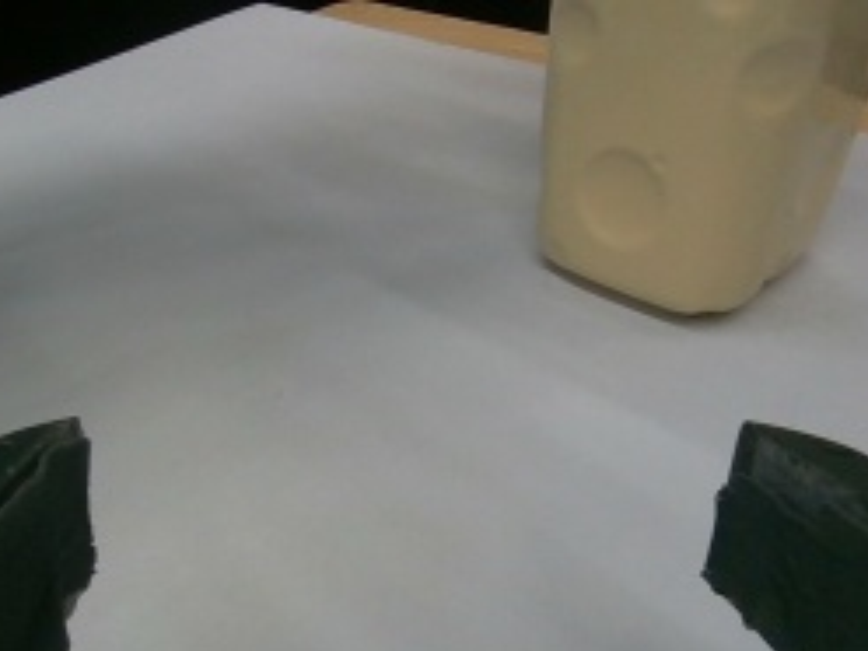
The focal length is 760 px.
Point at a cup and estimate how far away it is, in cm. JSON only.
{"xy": [708, 92], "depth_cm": 20.7}
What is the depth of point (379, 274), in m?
0.31
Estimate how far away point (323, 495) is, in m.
0.22
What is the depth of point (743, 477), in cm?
8.6
